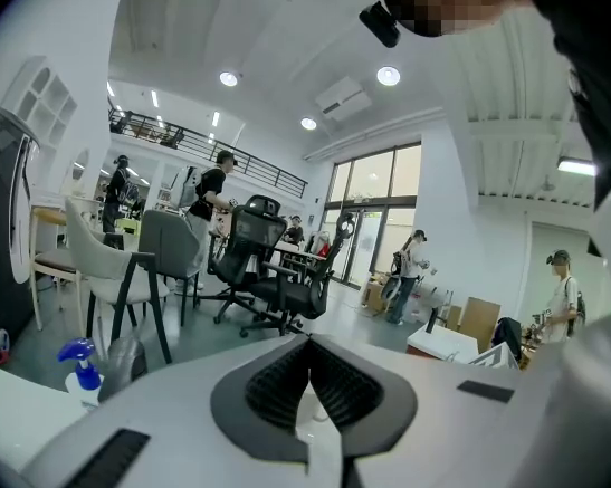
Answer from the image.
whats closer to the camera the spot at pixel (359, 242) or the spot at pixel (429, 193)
Should be the spot at pixel (429, 193).
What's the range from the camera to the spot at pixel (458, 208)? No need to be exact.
About 2.5 m from the camera.
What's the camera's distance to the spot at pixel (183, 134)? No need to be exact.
Somewhere near 4.2 m.
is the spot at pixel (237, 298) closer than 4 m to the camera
yes
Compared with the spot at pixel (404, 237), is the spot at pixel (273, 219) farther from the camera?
no
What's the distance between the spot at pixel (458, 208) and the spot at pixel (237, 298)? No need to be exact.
Approximately 3.9 m.
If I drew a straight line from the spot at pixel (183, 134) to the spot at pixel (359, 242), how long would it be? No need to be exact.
roughly 6.5 m
